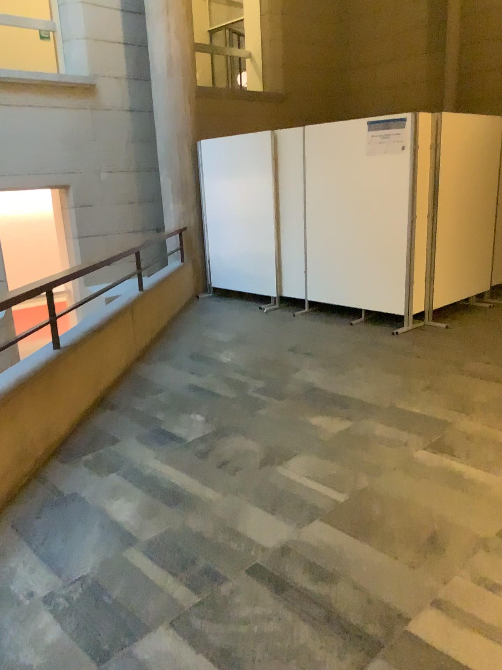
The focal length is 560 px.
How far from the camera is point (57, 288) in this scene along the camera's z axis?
351 cm

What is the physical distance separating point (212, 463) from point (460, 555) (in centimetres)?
132

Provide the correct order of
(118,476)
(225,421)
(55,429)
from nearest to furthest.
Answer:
1. (118,476)
2. (55,429)
3. (225,421)

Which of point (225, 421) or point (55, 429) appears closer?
point (55, 429)

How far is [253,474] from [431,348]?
245 cm

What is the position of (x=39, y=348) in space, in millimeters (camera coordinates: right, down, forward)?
(-1223, 119, 3223)

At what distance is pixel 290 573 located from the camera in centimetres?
211

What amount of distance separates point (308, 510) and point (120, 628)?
960 millimetres

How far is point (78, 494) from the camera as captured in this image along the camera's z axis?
2.71 metres

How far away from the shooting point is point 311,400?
373cm

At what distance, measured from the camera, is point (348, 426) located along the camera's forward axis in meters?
3.31

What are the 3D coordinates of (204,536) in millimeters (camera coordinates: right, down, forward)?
(-195, 887, 2361)

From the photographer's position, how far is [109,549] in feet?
7.53

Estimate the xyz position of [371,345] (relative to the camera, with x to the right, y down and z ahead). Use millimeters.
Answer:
(1053, 155, 4820)

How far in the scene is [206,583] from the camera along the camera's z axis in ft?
6.80

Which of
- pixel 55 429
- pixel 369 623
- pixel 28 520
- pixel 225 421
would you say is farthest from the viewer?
pixel 225 421

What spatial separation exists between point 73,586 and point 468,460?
1962mm

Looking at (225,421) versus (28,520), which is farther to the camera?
(225,421)

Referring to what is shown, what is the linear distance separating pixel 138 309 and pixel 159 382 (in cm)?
101

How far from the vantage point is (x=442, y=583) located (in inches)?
79.1

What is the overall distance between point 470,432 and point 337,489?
1.00 metres

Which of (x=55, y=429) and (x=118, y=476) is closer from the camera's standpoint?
(x=118, y=476)

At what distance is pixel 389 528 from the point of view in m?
2.34
